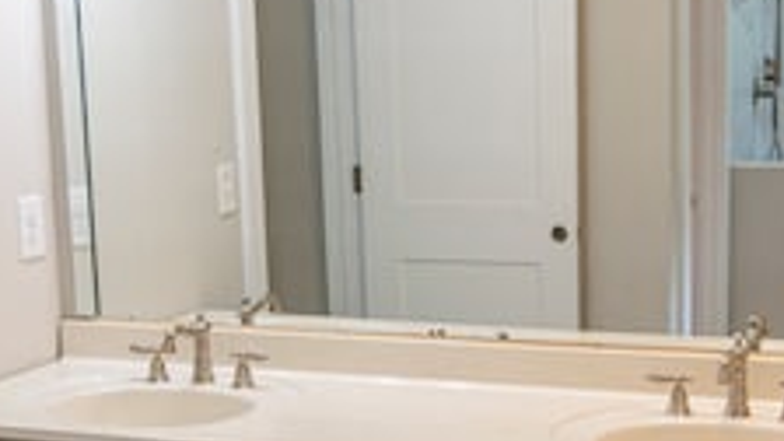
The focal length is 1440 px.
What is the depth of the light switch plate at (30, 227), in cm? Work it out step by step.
Opposite edges: (29, 193), (33, 261)
Physical size ≈ 13.7 cm
Size in pixels = √((33 − 29)² + (261 − 193)²) = 68 px
Distance from the camera = focal length × physical size ÷ size in pixels = 1440 × 13.7 ÷ 68 = 290.1 cm
